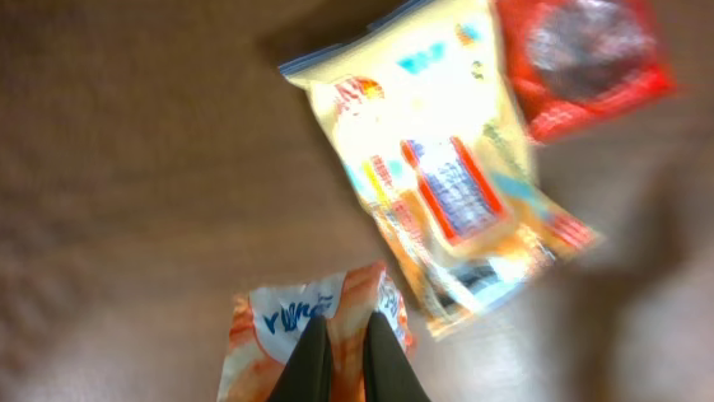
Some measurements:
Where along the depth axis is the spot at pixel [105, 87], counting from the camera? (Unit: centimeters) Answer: Roughly 25.3 cm.
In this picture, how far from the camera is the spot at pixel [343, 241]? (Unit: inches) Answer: The spot at pixel [343, 241] sits about 11.7 in away.
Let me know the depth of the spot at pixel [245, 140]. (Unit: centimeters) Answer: 27.2 cm or so.
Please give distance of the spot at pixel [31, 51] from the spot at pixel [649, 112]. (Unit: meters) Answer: About 0.424 m apart.
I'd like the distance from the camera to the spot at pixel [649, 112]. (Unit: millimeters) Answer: Somewhere near 311 mm.
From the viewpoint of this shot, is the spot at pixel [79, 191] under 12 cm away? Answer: No.
